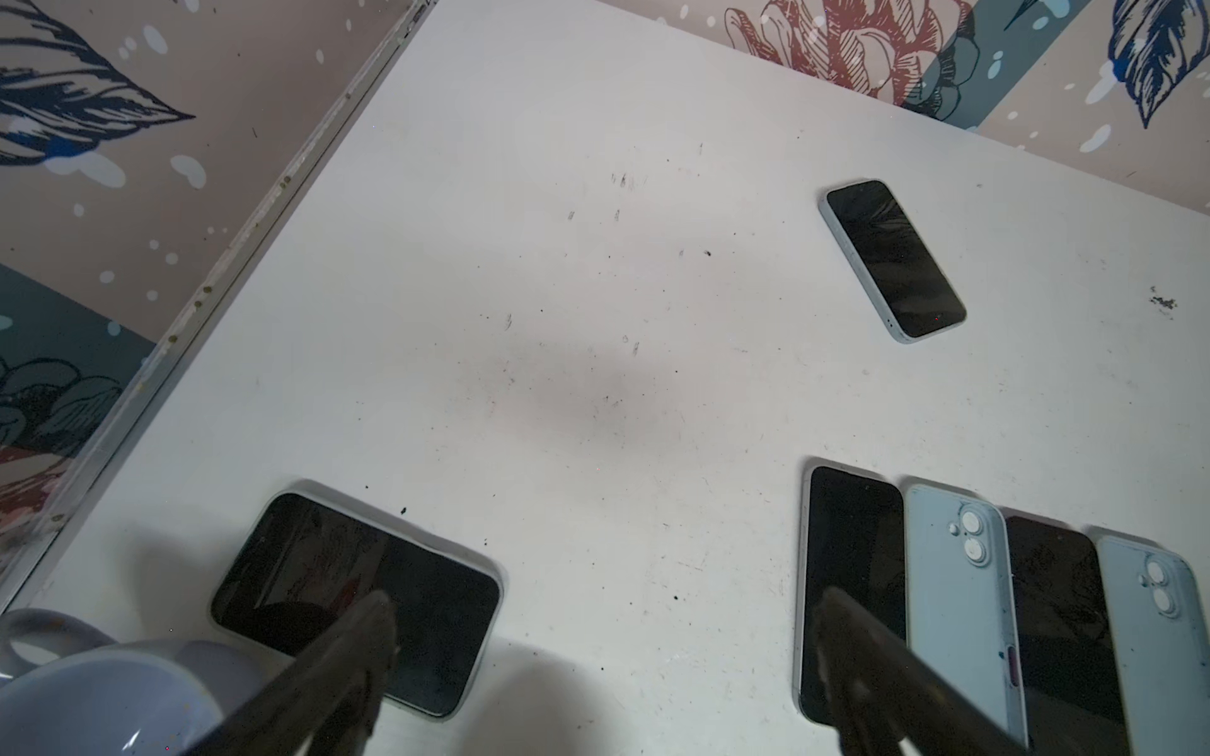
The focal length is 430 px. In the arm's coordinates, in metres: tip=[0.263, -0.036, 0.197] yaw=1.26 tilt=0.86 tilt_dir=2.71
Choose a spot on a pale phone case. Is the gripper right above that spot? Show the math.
Pale phone case: at (955, 533)
Spot straight below the gripper: (555, 575)
Offset right in the image ~ 0.287 m
Offset up in the image ~ 0.023 m
Image right, in the arm's axes = (cos(yaw), sin(yaw)) = (cos(1.26), sin(1.26)) = (0.306, 0.952)
Image up, in the arm's axes = (-sin(yaw), cos(yaw)) = (-0.952, 0.306)
Move = offset right * image right + offset up * image up = 0.287 * (0.306, 0.952) + 0.023 * (-0.952, 0.306) = (0.066, 0.280) m
Target = tip + move = (0.263, -0.036) + (0.066, 0.280) = (0.329, 0.244) m
Length of the move = sqrt(0.066**2 + 0.280**2) = 0.288 m
Lined up (within 0.02 m)? 0.288 >= 0.02, so no
